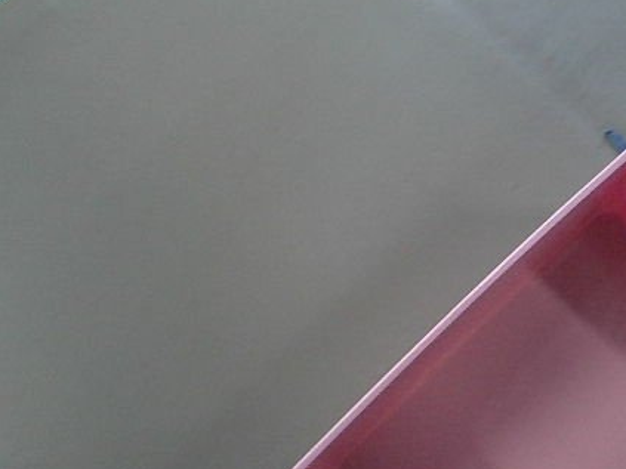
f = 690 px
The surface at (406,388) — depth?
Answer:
about 38.6cm
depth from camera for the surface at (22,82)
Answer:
about 47.7cm
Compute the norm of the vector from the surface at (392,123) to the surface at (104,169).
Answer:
about 18.8cm
